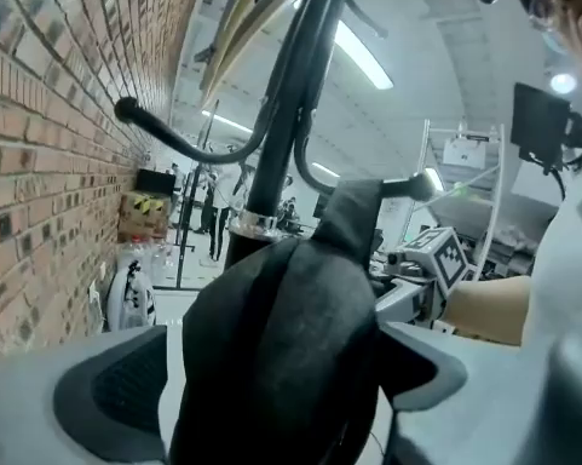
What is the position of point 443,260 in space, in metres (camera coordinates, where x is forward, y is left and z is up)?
(0.192, -0.191, -0.033)

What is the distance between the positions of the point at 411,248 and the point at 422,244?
0.02 metres

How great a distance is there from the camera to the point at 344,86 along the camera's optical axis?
7.269 feet

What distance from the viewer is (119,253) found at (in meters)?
1.06

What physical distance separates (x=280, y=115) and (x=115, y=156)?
1.13 m

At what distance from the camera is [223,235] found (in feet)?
7.44

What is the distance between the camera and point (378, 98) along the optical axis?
7.246 feet

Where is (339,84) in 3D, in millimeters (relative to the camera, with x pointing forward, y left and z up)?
(2198, -712, 2114)

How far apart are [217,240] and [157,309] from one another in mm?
1179

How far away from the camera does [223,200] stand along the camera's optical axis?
7.004 feet

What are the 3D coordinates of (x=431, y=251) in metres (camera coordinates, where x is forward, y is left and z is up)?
(0.199, -0.176, -0.021)

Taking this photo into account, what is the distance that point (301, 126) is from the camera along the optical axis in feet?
0.54

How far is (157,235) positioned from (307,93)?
62.29 inches

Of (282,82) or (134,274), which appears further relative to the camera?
(134,274)

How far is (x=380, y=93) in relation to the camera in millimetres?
2090

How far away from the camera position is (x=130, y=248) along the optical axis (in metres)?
1.12

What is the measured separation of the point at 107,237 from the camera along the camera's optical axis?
819 mm

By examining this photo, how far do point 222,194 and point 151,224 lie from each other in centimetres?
102.5

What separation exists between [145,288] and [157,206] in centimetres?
67.5

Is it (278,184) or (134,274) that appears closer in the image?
(278,184)
